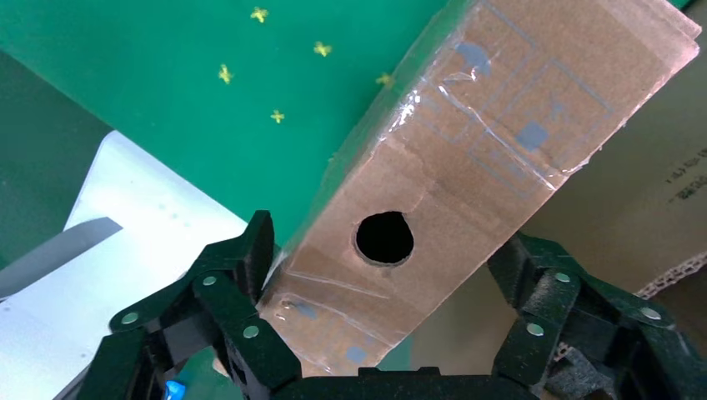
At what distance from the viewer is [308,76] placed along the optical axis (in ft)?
1.123

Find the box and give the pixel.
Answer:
[468,159]

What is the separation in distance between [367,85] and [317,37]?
0.061 m

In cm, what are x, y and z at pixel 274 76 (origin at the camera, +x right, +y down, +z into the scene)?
(-7.8, -12.2, 34.7)

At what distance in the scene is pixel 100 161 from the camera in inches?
16.93

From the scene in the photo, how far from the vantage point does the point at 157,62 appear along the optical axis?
0.360m

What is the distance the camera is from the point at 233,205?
0.419 meters

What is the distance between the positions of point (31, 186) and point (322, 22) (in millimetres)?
440

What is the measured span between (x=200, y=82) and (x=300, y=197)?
0.153m

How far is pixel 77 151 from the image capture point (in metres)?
0.432

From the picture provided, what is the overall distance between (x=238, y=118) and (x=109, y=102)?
0.485 ft

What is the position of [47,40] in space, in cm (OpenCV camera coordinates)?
(-31.8, -16.8, 37.1)

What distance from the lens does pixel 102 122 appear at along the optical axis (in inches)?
16.12

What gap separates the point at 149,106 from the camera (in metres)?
0.382

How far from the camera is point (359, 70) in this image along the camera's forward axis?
333 mm
